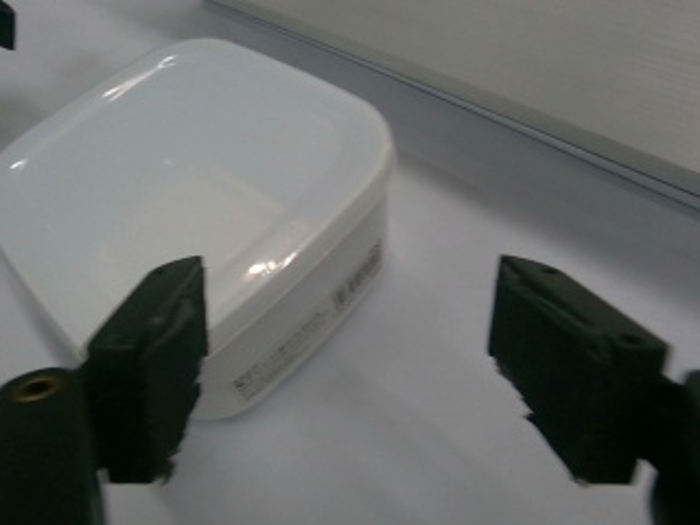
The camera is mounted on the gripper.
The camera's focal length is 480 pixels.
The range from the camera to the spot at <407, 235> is 0.203 m.
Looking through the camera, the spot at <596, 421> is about 0.073 m away.
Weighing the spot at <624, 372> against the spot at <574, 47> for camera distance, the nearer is the spot at <624, 372>.
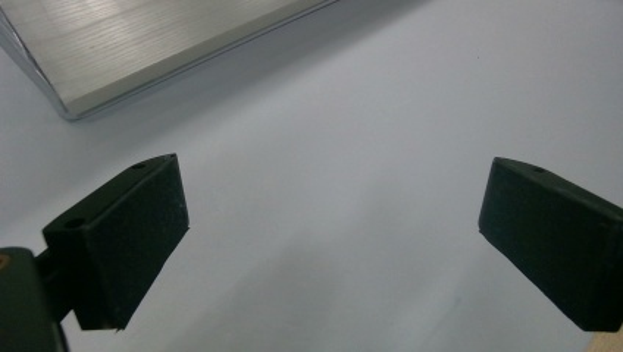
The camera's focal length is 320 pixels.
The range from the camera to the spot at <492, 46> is 0.240 m.
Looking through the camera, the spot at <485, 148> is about 0.184 m away.
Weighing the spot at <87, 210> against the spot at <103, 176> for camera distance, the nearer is the spot at <87, 210>.
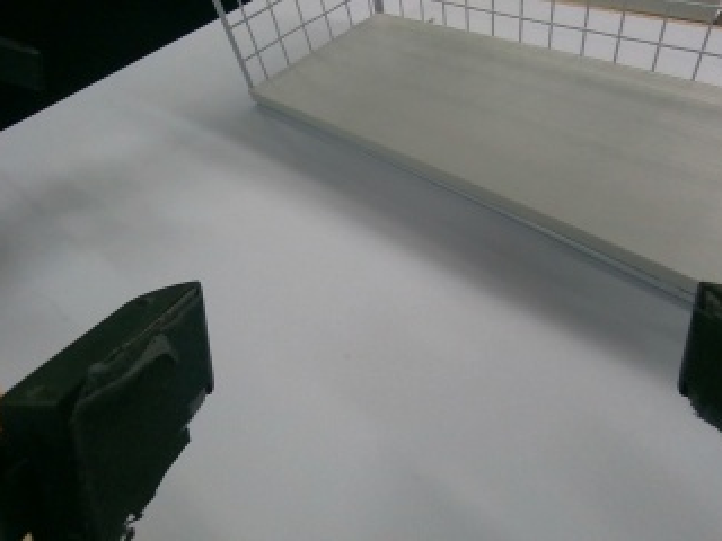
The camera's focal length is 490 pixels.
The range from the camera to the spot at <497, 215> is 0.275 m.
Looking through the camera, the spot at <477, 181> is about 0.274 m away.
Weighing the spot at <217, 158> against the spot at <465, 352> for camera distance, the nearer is the spot at <465, 352>.
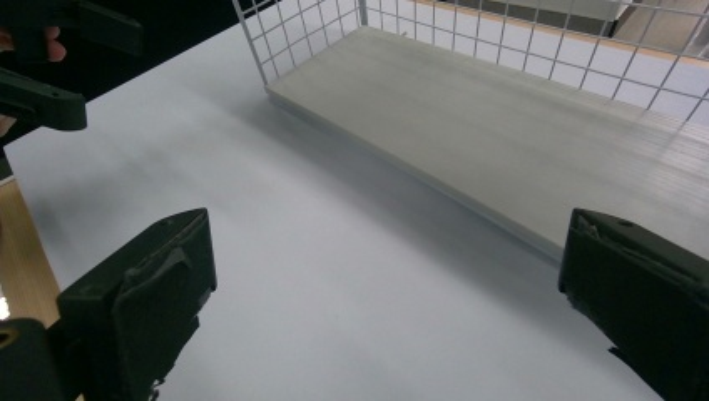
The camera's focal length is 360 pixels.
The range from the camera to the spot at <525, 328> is 0.206 m.
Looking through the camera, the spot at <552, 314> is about 0.208 m away.
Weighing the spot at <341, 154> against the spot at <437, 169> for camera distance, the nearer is the spot at <437, 169>.
